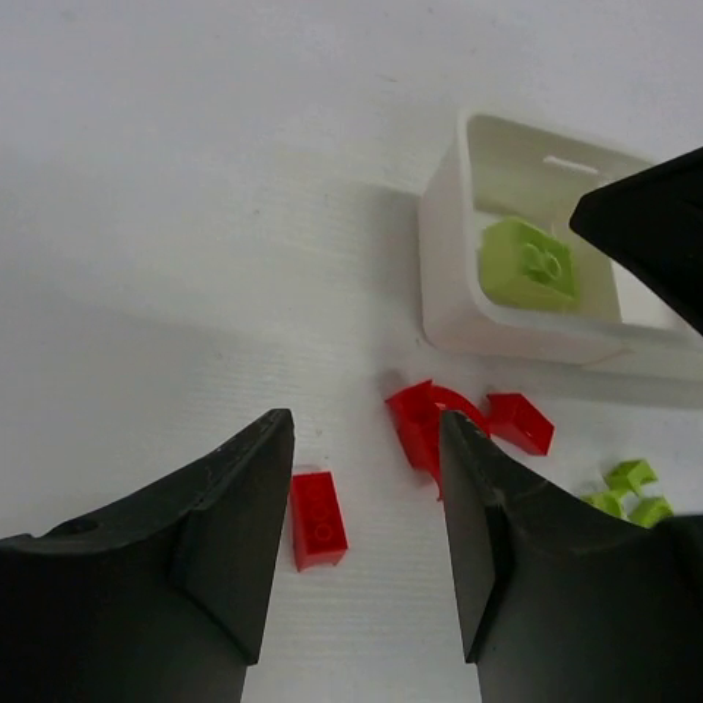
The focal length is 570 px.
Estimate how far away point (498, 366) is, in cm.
27.8
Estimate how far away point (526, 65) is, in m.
0.351
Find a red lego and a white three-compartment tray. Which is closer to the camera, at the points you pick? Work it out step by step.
Red lego: pixel (320, 535), depth ≈ 20.9 cm
White three-compartment tray: pixel (504, 167), depth ≈ 26.6 cm
Depths: 20.9 < 26.6
Closer to the camera: red lego
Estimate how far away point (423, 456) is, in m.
0.233
